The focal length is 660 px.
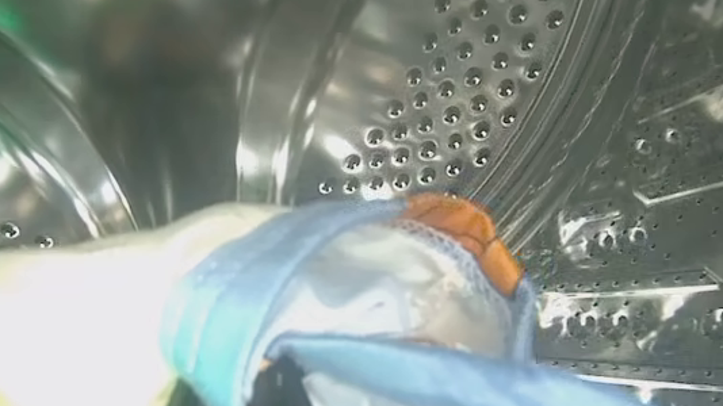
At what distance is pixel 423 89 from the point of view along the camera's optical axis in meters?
0.352

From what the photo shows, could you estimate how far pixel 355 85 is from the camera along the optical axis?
0.339 m

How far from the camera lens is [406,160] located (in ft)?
1.201

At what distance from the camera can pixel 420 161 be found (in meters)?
0.369

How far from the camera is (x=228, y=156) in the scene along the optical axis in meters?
0.324

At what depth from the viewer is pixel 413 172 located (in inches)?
14.58

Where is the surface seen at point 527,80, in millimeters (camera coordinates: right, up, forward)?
(83, 61, 370)

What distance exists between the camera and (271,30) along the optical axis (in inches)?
12.28

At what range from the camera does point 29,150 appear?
30.2cm

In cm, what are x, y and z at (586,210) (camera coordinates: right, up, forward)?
(11.5, -0.6, 36.7)

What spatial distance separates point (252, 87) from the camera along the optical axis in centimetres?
32.1
